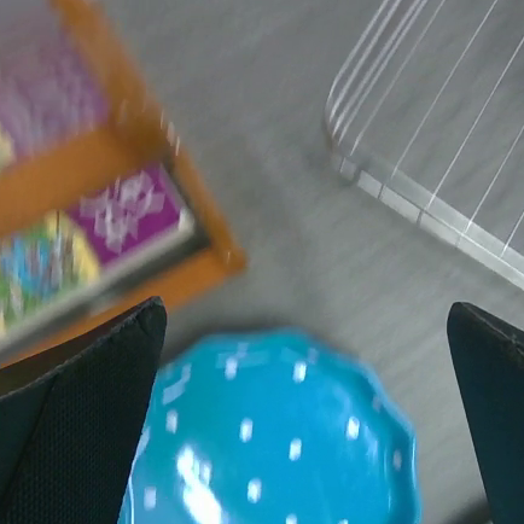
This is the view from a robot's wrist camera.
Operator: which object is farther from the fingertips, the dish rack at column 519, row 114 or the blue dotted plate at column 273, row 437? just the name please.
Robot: the dish rack
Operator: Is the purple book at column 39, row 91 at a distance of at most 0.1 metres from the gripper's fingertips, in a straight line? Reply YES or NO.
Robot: NO
